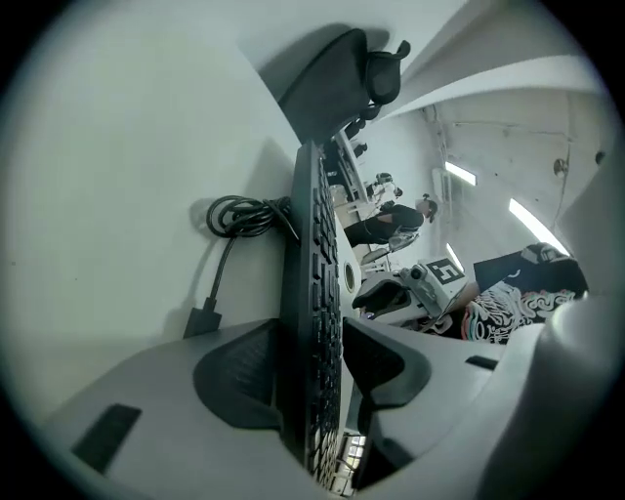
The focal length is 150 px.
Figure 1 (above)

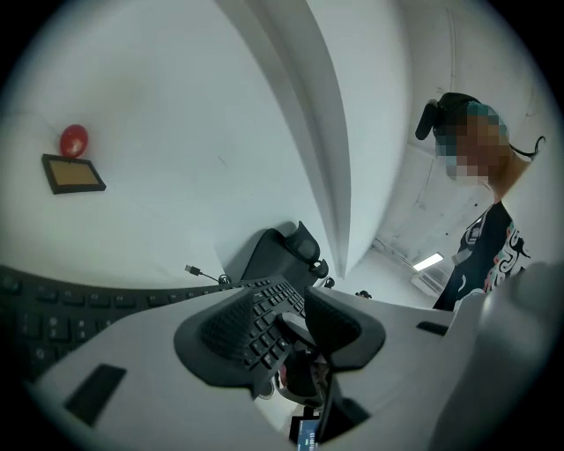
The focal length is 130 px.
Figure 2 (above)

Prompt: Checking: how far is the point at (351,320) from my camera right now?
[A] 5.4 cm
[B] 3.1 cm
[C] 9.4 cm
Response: [A]

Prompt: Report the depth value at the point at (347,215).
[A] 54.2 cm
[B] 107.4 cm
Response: [B]

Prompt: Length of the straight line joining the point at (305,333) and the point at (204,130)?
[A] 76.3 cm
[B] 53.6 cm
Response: [B]

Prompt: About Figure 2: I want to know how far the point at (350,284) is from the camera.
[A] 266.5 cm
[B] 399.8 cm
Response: [B]

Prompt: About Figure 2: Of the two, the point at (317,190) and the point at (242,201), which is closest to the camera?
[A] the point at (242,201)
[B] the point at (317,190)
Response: [A]

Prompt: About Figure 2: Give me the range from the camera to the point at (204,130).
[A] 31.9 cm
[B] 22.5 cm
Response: [A]

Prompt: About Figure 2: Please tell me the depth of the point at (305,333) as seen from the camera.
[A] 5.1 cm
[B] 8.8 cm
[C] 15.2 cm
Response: [C]

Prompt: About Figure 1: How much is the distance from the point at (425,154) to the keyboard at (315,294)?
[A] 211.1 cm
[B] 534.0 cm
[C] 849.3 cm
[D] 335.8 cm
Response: [B]

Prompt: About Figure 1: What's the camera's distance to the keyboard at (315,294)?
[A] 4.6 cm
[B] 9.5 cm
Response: [B]

